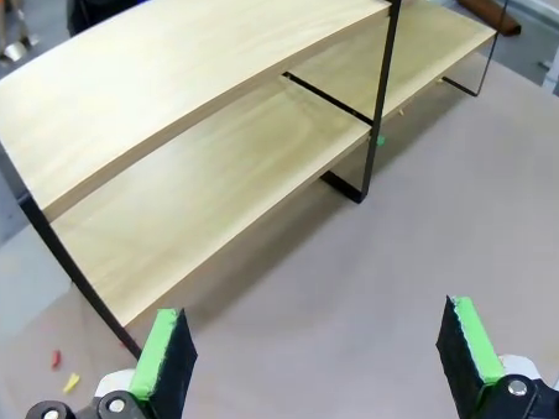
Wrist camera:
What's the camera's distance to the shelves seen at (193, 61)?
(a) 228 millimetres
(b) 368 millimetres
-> (b)
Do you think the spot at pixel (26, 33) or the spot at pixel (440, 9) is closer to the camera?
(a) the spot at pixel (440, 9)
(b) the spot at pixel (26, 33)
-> (a)
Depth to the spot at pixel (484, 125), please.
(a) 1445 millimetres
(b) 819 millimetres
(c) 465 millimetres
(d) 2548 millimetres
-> (b)
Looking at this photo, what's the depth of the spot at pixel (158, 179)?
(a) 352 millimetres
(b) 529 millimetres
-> (b)
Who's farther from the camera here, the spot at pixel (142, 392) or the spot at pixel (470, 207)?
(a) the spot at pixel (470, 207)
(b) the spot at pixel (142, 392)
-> (a)
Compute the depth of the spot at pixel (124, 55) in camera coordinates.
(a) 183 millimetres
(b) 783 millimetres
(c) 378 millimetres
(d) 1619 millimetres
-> (c)
